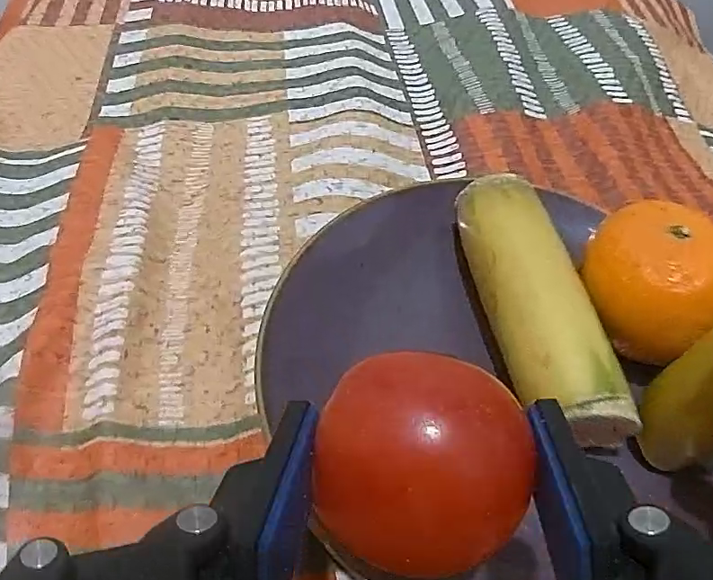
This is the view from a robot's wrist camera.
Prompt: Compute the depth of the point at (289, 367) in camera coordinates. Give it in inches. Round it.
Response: Its depth is about 7 inches.

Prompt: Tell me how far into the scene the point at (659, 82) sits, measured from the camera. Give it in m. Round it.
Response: The point at (659, 82) sits about 0.34 meters away.

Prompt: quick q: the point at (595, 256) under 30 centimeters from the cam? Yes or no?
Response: yes

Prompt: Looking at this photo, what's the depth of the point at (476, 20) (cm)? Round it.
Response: Estimated at 37 centimeters.

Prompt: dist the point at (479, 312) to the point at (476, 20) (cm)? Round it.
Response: Roughly 26 centimeters in a straight line.

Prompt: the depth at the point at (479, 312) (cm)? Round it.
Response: 21 centimeters.

